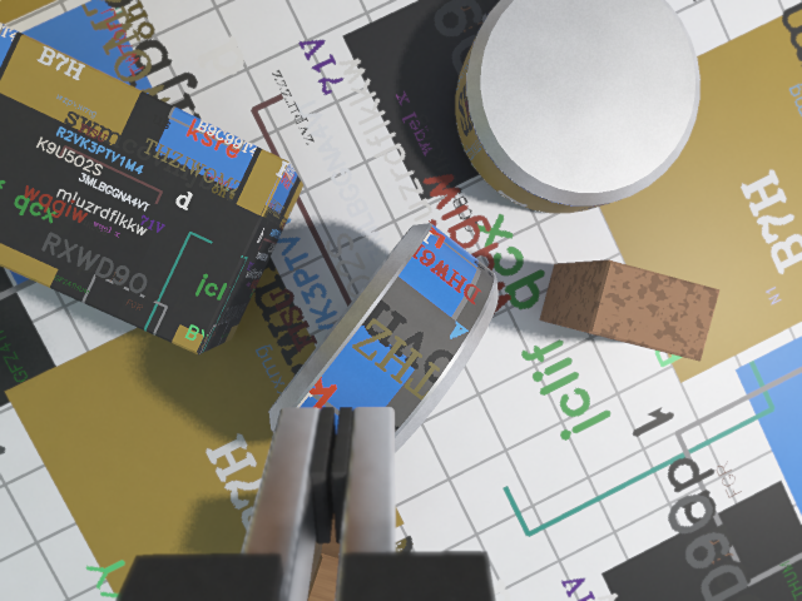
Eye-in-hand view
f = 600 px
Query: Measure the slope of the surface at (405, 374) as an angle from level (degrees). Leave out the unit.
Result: 3
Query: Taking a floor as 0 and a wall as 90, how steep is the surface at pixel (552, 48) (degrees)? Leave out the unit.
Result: 0
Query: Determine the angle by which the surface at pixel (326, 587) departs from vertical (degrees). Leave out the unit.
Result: 90
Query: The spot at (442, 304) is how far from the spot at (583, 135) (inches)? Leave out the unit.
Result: 4
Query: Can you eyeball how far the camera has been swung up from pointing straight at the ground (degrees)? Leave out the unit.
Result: 4
